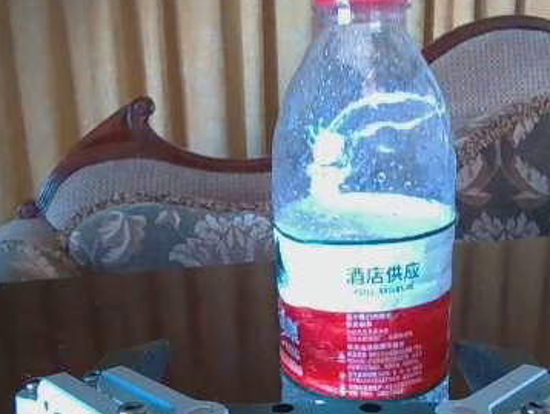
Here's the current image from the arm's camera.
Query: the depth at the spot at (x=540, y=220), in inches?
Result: Roughly 59.4 in.
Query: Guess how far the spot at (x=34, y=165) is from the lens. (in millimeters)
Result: Around 2156 mm.
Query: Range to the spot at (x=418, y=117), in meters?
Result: Looks like 0.199 m.
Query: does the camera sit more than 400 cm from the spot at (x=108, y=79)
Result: Nope
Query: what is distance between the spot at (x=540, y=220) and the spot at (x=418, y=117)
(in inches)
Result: 57.1 in
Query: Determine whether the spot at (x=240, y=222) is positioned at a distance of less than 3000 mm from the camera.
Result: Yep
